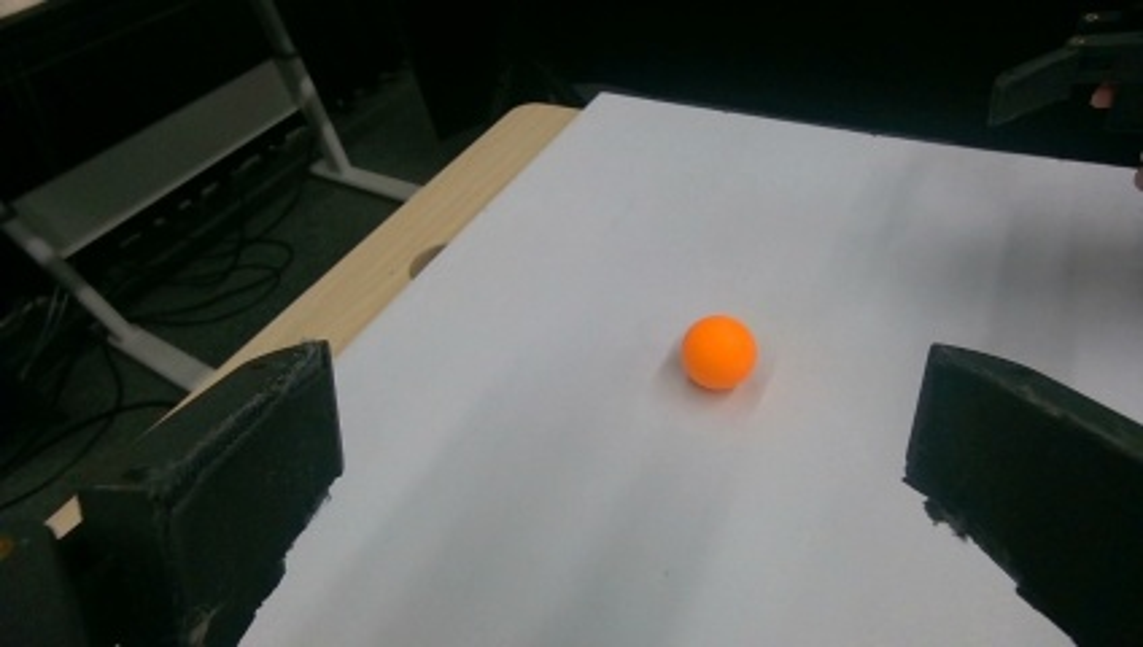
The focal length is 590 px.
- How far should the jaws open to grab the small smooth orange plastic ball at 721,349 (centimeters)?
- 3.8 cm.
